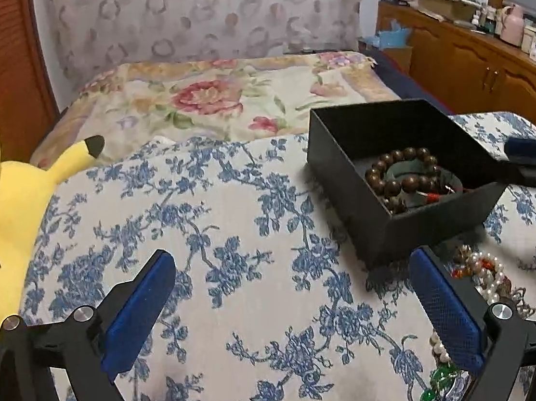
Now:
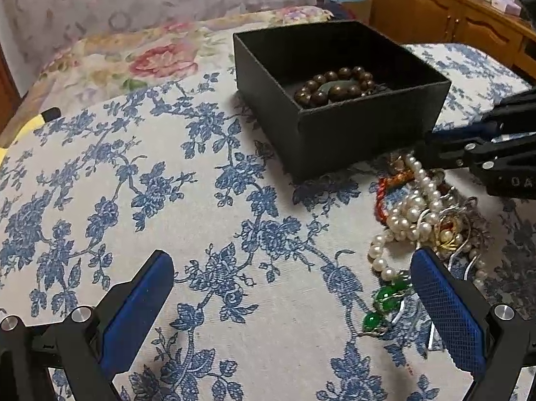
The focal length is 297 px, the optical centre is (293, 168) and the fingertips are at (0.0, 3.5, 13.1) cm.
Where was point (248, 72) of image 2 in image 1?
[323, 150]
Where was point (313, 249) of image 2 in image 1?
[383, 334]
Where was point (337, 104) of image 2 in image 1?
[421, 208]
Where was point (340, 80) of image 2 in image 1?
[406, 161]
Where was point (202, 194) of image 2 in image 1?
[280, 275]
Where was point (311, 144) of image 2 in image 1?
[392, 241]
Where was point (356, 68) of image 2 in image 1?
[421, 149]
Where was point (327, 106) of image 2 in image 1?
[414, 213]
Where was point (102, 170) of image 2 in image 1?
[170, 235]
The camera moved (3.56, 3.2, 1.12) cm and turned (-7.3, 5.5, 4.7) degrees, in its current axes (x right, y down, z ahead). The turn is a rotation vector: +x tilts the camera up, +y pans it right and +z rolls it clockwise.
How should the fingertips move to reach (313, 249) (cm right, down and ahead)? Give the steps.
In image 1: (383, 334)
Lens distortion: too large to triangulate
Depth by eye ≈ 16.0 cm
Right of the camera = (x - centre x) * depth / focal length = (313 - 293) * 16.0 / 297 = 1.1 cm
Down from the camera = (y - centre y) * depth / focal length = (249 - 168) * 16.0 / 297 = 4.4 cm
Offset = (right, down, depth) - fingertips = (1.1, 4.4, 16.0) - (0.0, 3.5, 13.1) = (1.1, 0.9, 2.9) cm
Between the fingers? no
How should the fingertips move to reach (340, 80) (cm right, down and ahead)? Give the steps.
In image 1: (406, 161)
Lens distortion: too large to triangulate
Depth by eye ≈ 26.5 cm
Right of the camera ≈ 4.4 cm
Down from the camera ≈ -8.2 cm
Offset = (right, down, depth) - fingertips = (4.4, -8.2, 26.5) - (0.0, 3.5, 13.1) = (4.4, -11.7, 13.4) cm
Between the fingers? no
